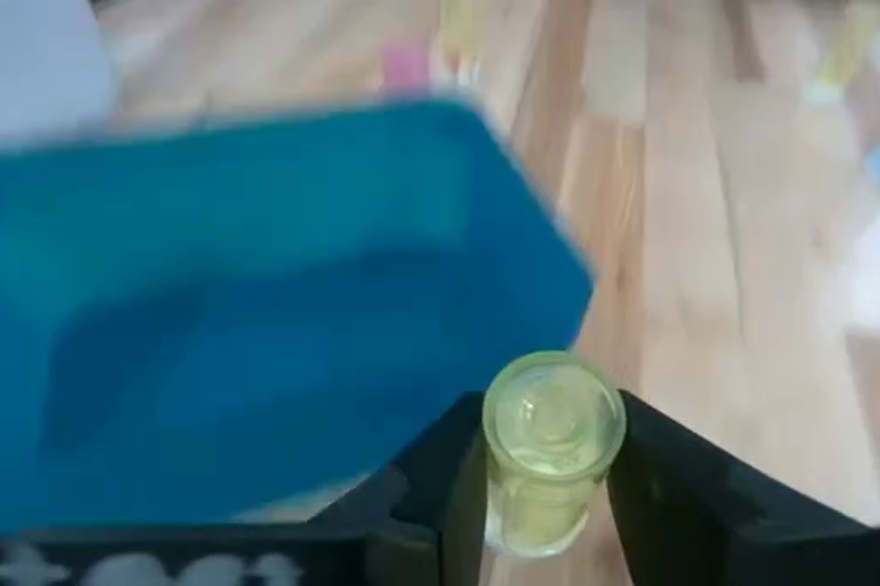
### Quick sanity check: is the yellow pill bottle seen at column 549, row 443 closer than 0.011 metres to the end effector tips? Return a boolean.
false

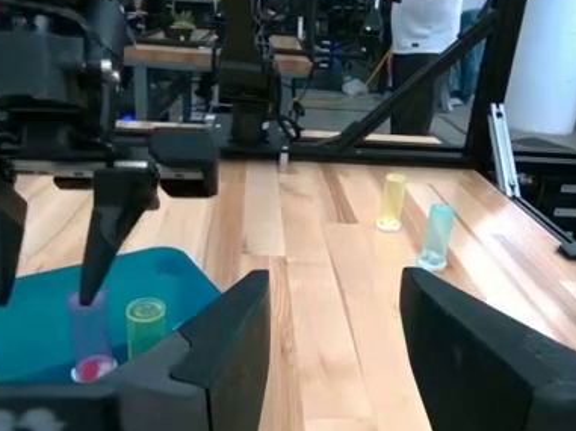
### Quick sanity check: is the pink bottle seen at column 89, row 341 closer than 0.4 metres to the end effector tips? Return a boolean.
true

